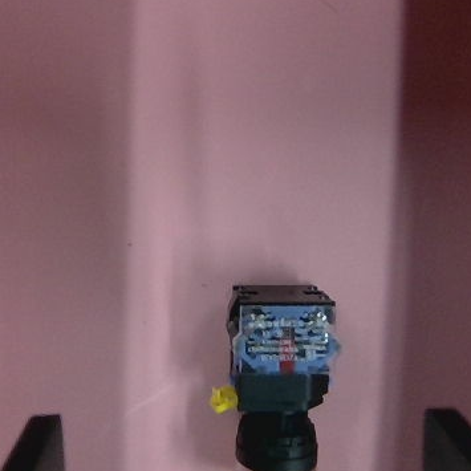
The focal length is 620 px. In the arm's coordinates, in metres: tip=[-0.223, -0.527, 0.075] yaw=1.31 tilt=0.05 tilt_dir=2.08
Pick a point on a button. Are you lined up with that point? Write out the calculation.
Button: at (283, 397)
Spot straight below the gripper: (227, 380)
Offset right in the picture: about 0.017 m
Offset up in the picture: about -0.004 m
Picture right, in the arm's axes = (cos(yaw), sin(yaw)) = (cos(1.31), sin(1.31)) = (0.258, 0.966)
Picture up, in the arm's axes = (-sin(yaw), cos(yaw)) = (-0.966, 0.258)
Move = offset right * picture right + offset up * picture up = 0.017 * (0.258, 0.966) + (-0.004) * (-0.966, 0.258) = (0.008, 0.015) m
Goal = tip + move = (-0.223, -0.527) + (0.008, 0.015) = (-0.215, -0.512) m
Length of the move = sqrt(0.008^2 + 0.015^2) = 0.017 m
Lined up (within 0.02 m)? 0.017 < 0.02, so yes
